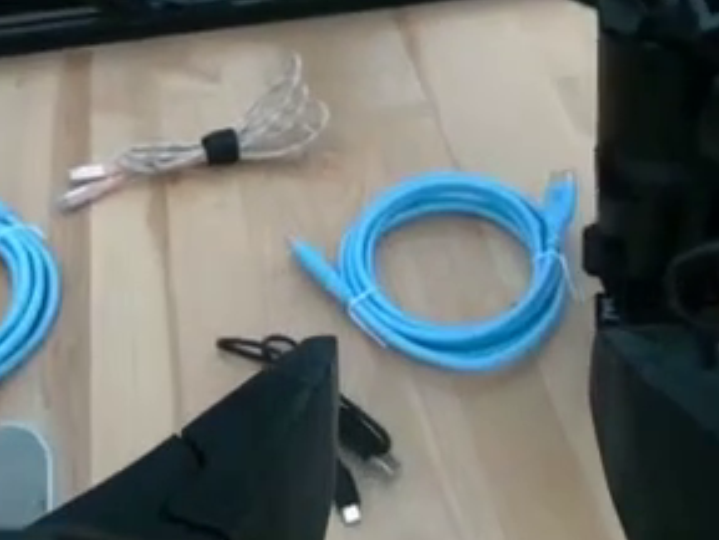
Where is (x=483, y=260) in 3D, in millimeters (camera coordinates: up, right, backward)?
(6, 75, -481)

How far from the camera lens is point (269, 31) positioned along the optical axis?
62.8 centimetres

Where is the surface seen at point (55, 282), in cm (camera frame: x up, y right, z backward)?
(-0.7, -17.3, -46.6)

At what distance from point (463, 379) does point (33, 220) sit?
28.4 cm

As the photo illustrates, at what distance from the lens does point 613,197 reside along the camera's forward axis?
334 millimetres

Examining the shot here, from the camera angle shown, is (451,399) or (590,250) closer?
(590,250)

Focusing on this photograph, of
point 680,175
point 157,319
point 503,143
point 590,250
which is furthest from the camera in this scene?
point 503,143

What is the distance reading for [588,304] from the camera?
0.460 meters

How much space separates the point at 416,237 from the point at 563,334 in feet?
0.349

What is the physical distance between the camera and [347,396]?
0.425m

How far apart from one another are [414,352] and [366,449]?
0.059 metres

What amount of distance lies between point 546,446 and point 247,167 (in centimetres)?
26.1

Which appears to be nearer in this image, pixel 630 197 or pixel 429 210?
pixel 630 197

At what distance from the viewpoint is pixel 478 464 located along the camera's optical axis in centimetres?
40.0

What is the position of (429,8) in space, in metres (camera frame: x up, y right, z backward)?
(0.214, 0.057, -0.645)

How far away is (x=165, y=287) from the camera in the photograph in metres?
0.471

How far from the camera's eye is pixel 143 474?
0.068 metres

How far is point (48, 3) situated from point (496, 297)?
422 millimetres

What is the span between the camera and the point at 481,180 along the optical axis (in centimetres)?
49.4

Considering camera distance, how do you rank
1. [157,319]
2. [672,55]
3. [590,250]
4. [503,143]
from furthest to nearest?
[503,143]
[157,319]
[590,250]
[672,55]

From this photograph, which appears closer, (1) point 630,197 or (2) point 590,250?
(1) point 630,197

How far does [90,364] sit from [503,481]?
22.5cm

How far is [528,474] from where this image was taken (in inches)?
15.65
